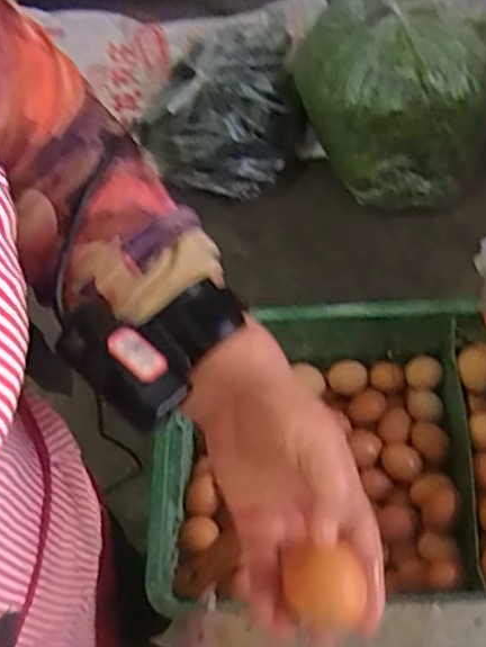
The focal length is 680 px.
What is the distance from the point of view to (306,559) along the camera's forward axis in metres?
0.336

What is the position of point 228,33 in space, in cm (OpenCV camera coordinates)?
(-2.1, -57.9, 146.3)

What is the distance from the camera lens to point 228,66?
1.394 m

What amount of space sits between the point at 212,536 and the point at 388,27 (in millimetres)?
1003

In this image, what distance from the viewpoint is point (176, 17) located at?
167.3cm

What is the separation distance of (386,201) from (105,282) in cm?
116.7

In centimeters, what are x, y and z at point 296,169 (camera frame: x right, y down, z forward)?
(12.4, -33.1, 153.8)

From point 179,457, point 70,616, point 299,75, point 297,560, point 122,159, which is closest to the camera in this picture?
point 297,560

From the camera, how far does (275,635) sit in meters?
0.424

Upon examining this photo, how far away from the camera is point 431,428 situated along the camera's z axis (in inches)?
30.61

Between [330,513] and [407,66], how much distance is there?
114.5 centimetres

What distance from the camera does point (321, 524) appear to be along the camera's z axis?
1.032ft

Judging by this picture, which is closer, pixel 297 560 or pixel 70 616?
pixel 297 560

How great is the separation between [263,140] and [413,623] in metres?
1.138

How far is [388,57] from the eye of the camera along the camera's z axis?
4.240ft

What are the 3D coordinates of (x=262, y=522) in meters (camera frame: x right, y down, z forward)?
(0.011, 0.111, 0.362)

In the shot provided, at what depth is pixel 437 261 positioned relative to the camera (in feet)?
4.596

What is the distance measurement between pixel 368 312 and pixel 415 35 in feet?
2.542

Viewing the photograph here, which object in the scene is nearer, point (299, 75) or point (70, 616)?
point (70, 616)

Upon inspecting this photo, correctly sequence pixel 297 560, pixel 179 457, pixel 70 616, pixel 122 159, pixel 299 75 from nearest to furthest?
pixel 297 560, pixel 122 159, pixel 70 616, pixel 179 457, pixel 299 75

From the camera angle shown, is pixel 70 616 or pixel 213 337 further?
pixel 70 616

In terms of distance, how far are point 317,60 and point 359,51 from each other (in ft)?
0.331

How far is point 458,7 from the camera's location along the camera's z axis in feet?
4.141
